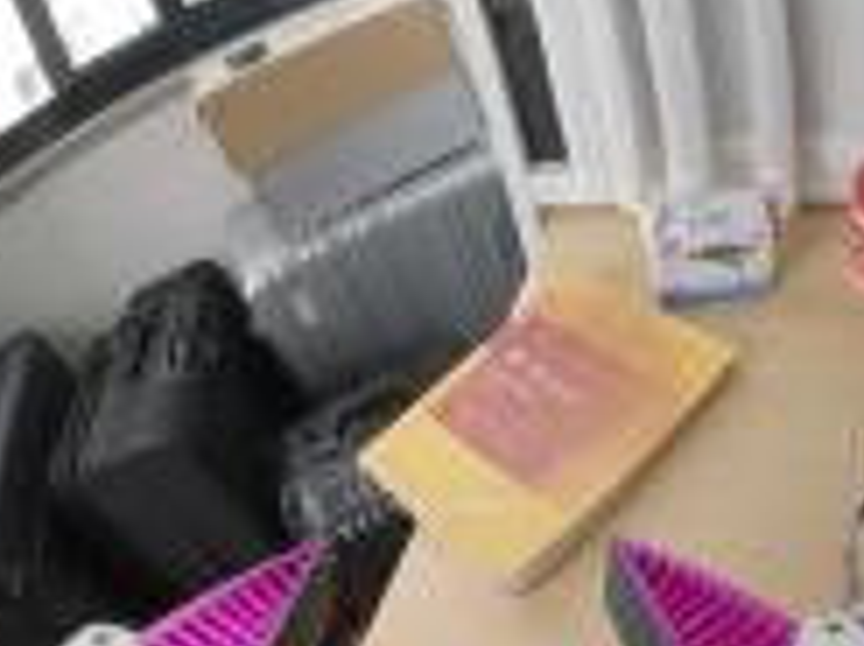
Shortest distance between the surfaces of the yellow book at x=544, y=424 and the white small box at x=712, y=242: 17 mm
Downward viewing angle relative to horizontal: 37 deg
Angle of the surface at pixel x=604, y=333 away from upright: 88 deg
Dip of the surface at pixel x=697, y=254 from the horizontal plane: 85 deg
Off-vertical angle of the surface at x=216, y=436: 7 deg
